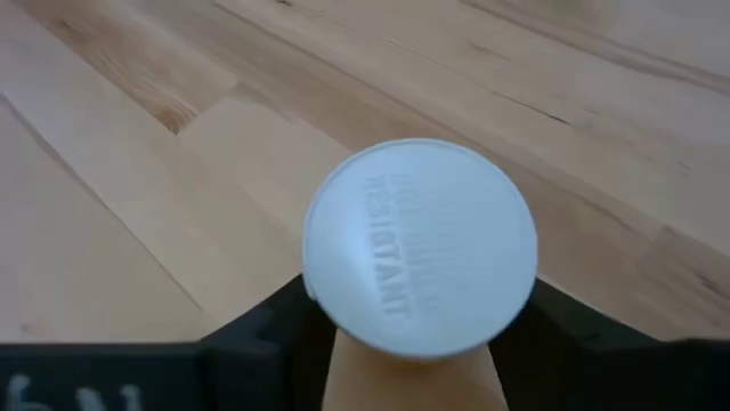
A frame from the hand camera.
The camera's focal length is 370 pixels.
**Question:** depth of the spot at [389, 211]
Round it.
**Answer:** 7 cm

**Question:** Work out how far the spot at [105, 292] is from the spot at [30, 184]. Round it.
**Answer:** 8 cm

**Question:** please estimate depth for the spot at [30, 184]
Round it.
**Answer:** 18 cm

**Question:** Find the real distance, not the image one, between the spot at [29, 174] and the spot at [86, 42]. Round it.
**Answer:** 9 cm

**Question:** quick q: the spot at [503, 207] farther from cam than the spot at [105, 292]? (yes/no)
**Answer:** no

